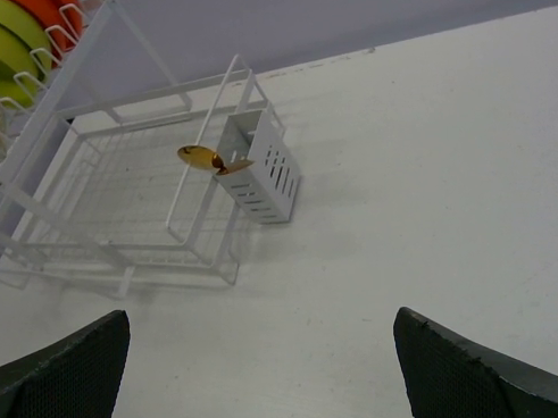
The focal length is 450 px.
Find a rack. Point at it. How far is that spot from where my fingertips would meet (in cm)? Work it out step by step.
Where the fingertips would meet: at (261, 309), depth ≈ 14.9 cm
Rack: at (116, 215), depth ≈ 73.2 cm
Forward = object depth − fingertip depth = 73.2 − 14.9 = 58.3 cm
Right of the fingertips ≈ -24.4 cm
Down from the fingertips ≈ -8.5 cm
Distance = √(forward² + right² + down²) = √(58.3² + (-24.4)² + (-8.5)²) = 63.8 cm
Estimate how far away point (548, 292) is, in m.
0.392
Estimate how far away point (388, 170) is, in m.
0.533
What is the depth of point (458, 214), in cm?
46.6
